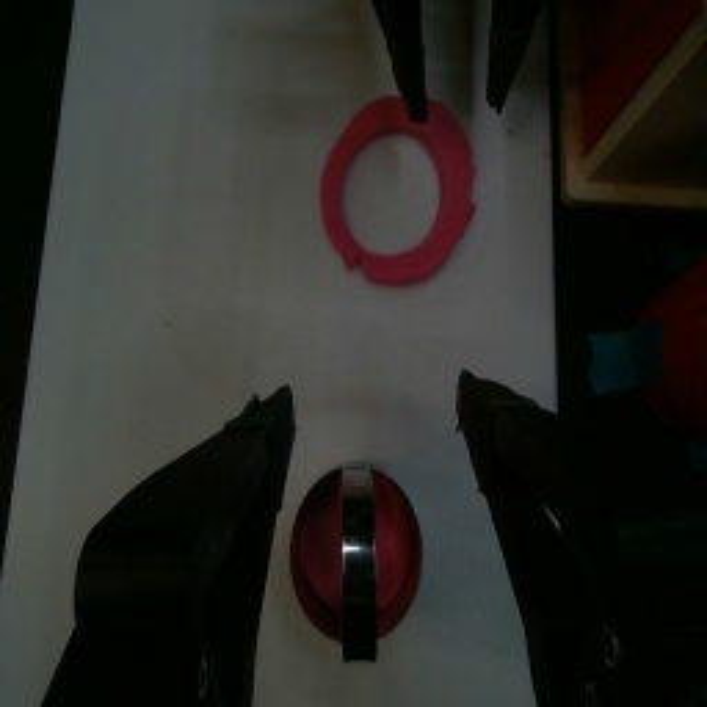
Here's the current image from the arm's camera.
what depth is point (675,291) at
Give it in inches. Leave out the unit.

7.3

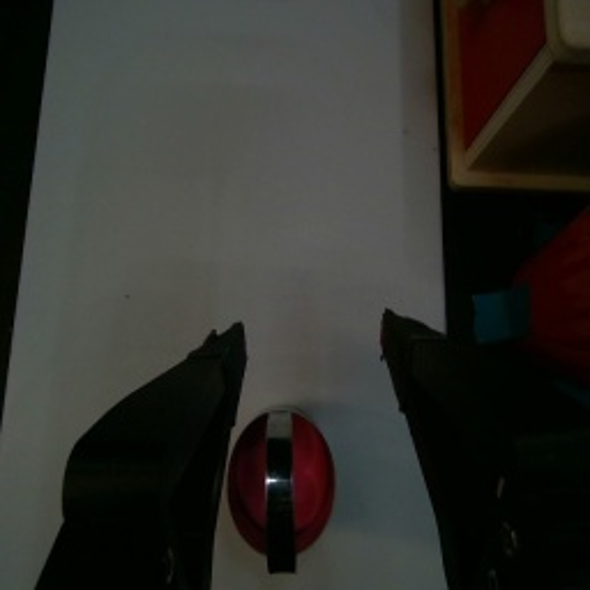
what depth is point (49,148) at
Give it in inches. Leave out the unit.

8.7

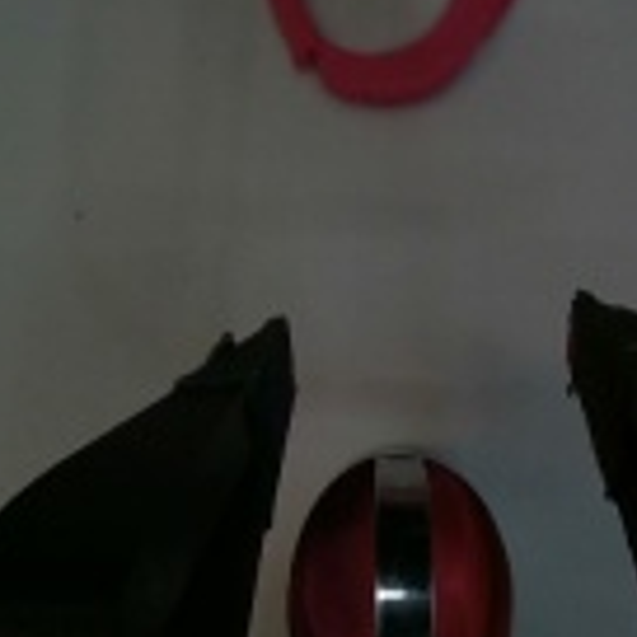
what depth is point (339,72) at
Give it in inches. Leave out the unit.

8.1

